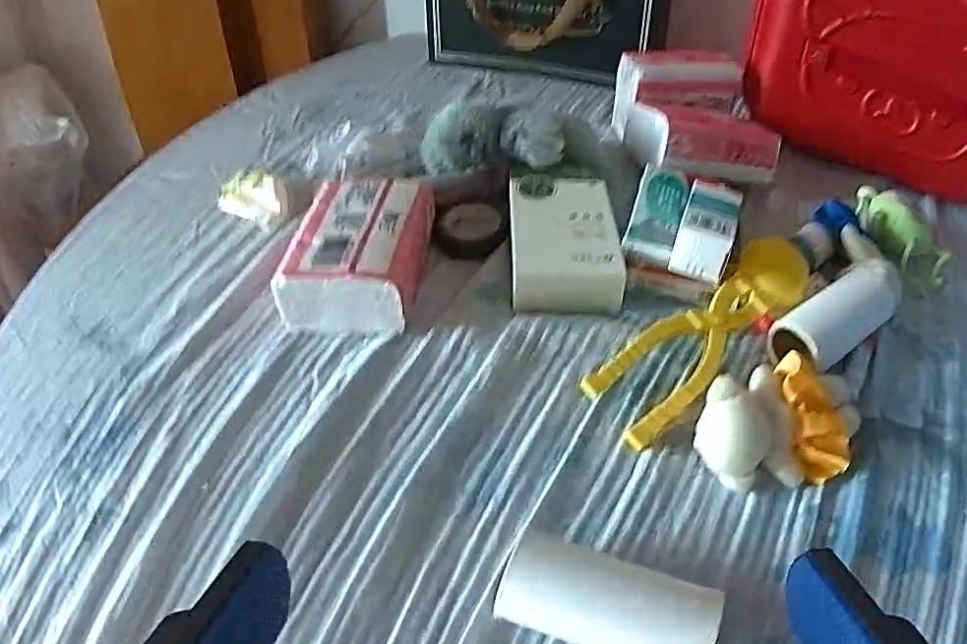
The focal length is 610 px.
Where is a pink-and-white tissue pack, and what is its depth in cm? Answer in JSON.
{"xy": [353, 253], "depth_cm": 37.5}
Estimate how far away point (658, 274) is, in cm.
40.9
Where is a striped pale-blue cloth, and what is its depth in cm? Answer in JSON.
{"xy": [358, 459], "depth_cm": 33.8}
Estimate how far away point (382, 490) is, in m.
0.326
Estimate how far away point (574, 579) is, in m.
0.252
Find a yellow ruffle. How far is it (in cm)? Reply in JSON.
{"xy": [818, 429], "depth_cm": 31.7}
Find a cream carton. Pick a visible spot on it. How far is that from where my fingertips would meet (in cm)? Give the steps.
Where the fingertips would meet: pixel (535, 536), depth ≈ 13.1 cm
Cream carton: pixel (565, 243), depth ≈ 40.8 cm
Forward = object depth - fingertip depth = 40.8 - 13.1 = 27.7 cm
Right of the fingertips ≈ 2.0 cm
Down from the fingertips ≈ -12.7 cm
Distance = √(forward² + right² + down²) = √(27.7² + 2.0² + (-12.7)²) = 30.5 cm
